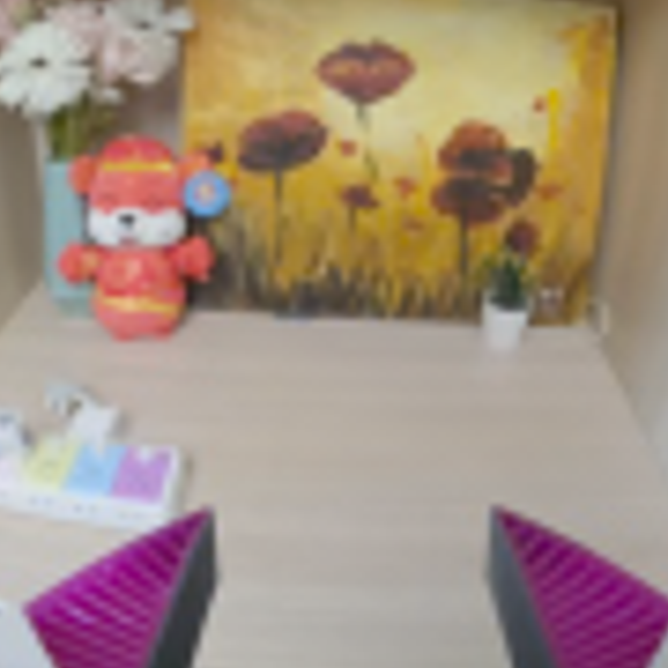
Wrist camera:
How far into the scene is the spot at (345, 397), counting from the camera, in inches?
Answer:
26 inches
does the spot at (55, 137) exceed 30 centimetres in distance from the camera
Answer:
yes
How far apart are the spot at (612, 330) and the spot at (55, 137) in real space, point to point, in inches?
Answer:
27 inches
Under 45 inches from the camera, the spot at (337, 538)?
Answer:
yes
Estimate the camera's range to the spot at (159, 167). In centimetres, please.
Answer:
68 centimetres
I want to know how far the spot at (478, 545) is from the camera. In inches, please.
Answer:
20 inches
